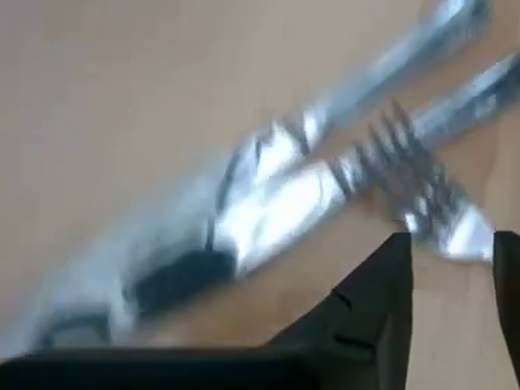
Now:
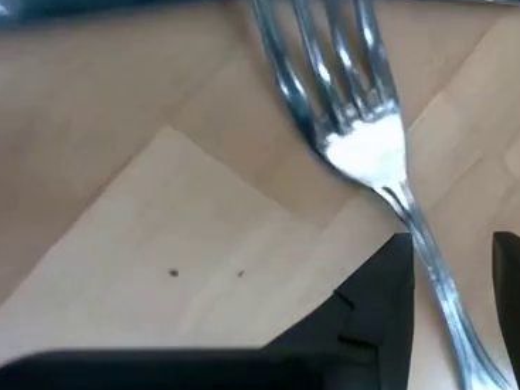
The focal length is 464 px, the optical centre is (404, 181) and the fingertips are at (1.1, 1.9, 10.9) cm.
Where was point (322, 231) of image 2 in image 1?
[465, 304]
